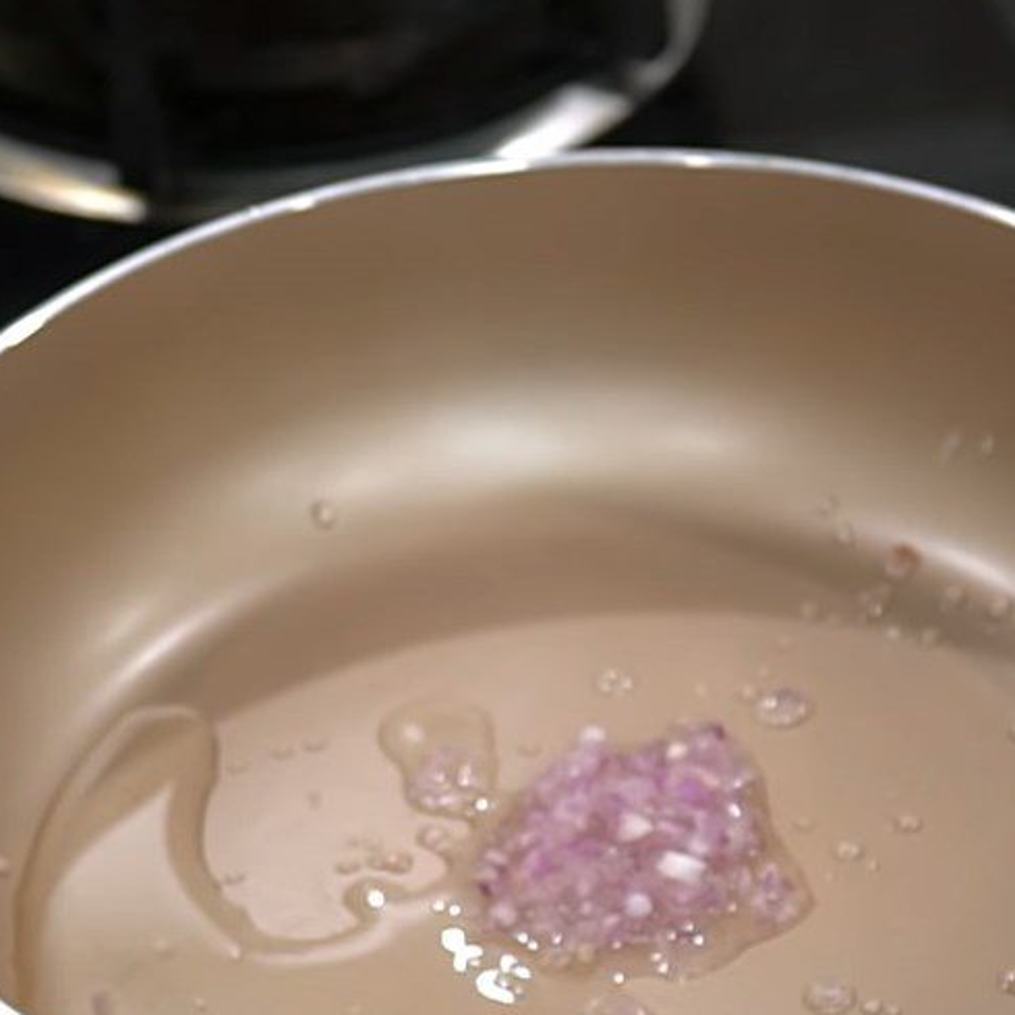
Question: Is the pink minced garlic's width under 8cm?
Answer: Yes

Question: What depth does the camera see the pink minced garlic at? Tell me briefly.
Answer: Estimated at 63.2cm.

